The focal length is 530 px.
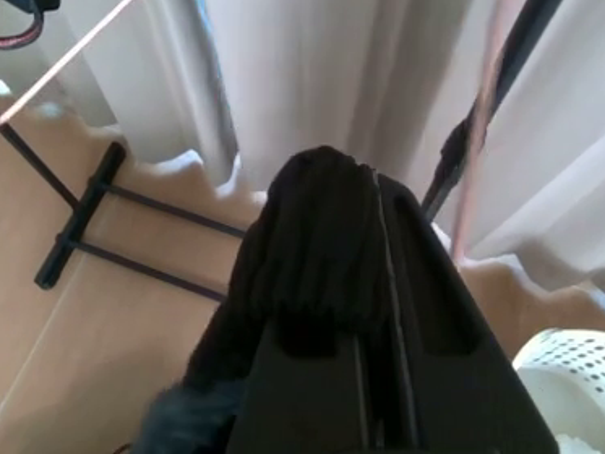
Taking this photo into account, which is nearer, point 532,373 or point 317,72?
point 317,72

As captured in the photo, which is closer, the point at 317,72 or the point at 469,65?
the point at 469,65

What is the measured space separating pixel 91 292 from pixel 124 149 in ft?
1.273

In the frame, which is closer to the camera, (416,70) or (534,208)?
(416,70)

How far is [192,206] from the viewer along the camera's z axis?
137.7cm

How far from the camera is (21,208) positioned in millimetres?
1369

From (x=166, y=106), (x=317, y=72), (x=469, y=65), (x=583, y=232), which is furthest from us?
(x=166, y=106)

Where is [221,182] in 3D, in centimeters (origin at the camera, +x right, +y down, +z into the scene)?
(-20.2, -11.2, 133.6)

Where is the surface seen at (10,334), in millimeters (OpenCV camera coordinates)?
(-681, 252, 1249)

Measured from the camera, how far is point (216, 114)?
3.444ft

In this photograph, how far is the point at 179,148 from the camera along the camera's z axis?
1355 millimetres

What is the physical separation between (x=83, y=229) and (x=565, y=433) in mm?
1228

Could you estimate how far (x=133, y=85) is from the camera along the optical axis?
109.5 cm

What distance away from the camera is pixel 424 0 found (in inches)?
25.92

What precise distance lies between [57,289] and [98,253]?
125 millimetres

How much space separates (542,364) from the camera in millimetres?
1111

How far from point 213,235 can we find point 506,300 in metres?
0.746

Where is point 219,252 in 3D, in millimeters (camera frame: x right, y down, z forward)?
(-205, 64, 1327)

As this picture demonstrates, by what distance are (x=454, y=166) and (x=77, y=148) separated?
1208mm

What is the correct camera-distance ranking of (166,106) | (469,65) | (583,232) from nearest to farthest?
(469,65), (583,232), (166,106)

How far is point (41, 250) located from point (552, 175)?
117.0cm

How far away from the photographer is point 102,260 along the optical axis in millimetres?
1318

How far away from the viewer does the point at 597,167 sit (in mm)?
809
